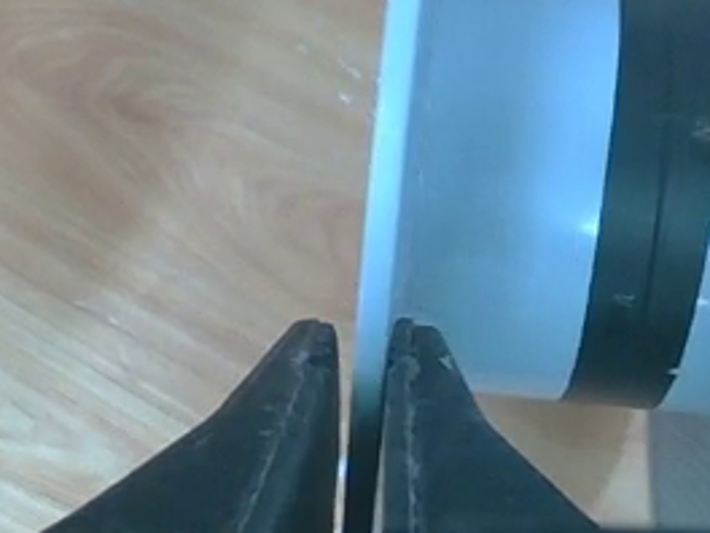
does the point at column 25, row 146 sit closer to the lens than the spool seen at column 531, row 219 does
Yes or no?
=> no
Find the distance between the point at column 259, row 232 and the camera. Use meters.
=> 0.320
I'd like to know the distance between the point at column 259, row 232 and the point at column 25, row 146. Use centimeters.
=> 7.0
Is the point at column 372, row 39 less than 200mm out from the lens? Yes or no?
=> no
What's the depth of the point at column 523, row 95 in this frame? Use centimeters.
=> 17.4
